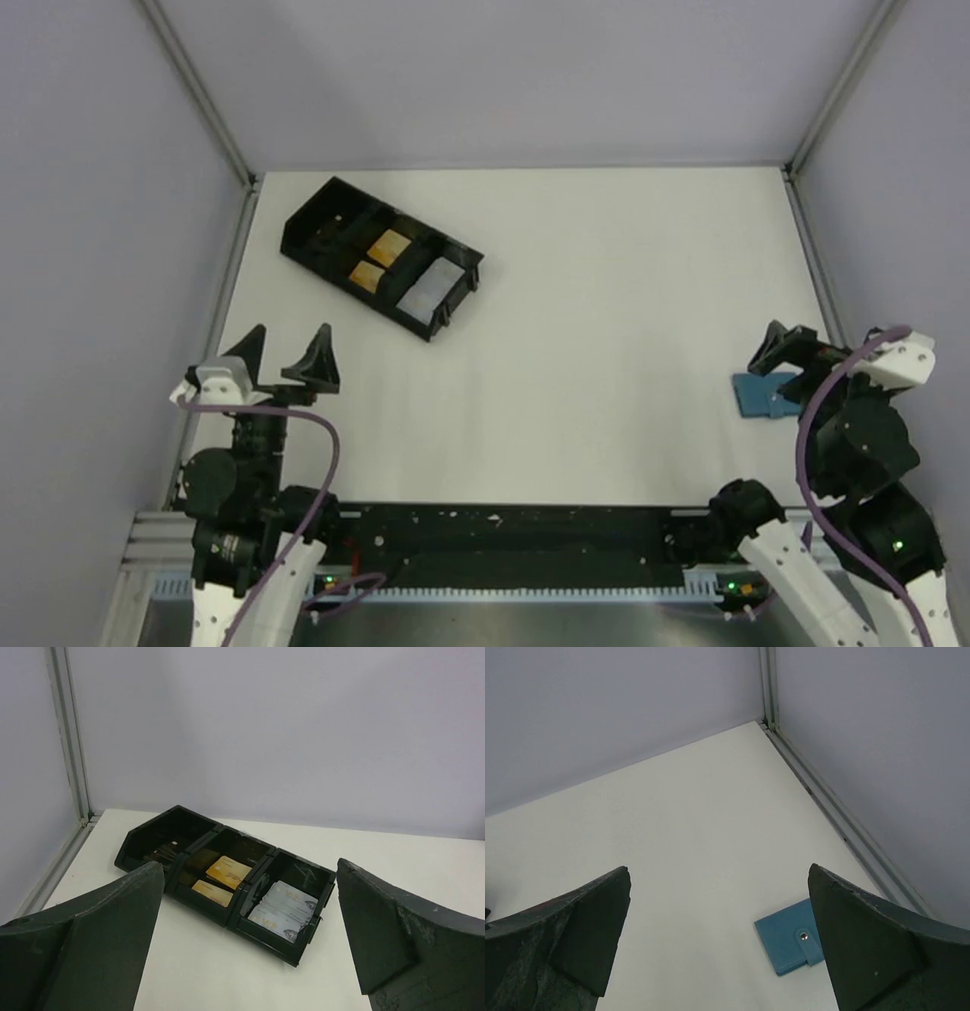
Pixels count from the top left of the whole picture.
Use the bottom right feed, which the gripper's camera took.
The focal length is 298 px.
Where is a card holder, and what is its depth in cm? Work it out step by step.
Location: (791, 939)
Opposite edges: (781, 910), (804, 964)
Span in the image = sqrt((804 - 781)**2 + (964 - 910)**2) = 59 px
Actual span ~ 7.7 cm
Depth = focal length * actual span / span in the image = 298 * 7.7 / 59 = 38.9 cm
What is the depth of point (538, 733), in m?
0.626
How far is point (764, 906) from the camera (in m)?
0.448
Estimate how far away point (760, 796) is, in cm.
58.8
